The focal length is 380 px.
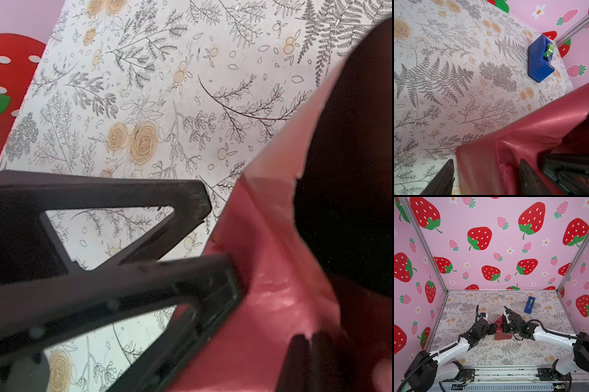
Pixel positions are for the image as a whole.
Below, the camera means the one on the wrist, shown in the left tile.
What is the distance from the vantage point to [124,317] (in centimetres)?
10.9

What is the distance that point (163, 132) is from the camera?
35.8 cm

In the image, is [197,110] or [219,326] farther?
[197,110]

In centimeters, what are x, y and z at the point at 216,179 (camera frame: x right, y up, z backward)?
(1.8, 1.3, -30.6)

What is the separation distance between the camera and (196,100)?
33.6 cm

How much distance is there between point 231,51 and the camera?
316 mm

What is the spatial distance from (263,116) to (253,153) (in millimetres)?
28

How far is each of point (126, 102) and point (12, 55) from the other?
26.7 centimetres

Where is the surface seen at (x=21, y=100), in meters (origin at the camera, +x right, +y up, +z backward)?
(-0.233, 0.132, -0.616)

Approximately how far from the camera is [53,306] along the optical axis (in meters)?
0.10

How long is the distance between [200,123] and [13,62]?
376 mm

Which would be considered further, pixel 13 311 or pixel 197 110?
pixel 197 110

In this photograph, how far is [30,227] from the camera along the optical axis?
0.17 m

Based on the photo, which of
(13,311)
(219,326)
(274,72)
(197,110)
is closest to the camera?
(13,311)

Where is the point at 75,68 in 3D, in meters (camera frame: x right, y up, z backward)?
(-0.132, 0.141, -0.482)

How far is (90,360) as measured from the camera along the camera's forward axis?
0.38 metres

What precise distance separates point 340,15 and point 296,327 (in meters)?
0.22

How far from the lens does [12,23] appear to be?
57.2 centimetres

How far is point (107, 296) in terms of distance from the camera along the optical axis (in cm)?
10.5

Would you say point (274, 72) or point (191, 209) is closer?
point (191, 209)

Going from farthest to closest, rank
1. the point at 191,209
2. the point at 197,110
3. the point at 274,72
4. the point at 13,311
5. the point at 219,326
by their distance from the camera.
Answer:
1. the point at 197,110
2. the point at 274,72
3. the point at 191,209
4. the point at 219,326
5. the point at 13,311

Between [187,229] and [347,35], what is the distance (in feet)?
0.57
